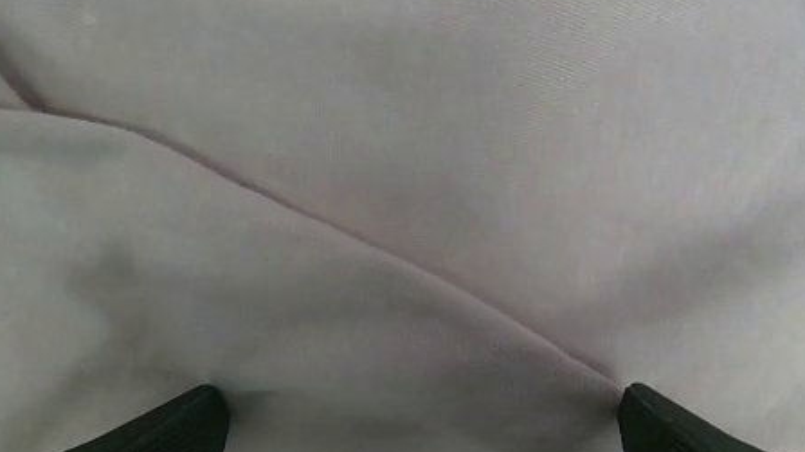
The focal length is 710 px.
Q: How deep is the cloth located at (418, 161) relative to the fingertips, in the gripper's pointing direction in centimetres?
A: 3.3 centimetres
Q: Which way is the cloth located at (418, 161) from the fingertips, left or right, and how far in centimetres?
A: 0.1 centimetres to the right
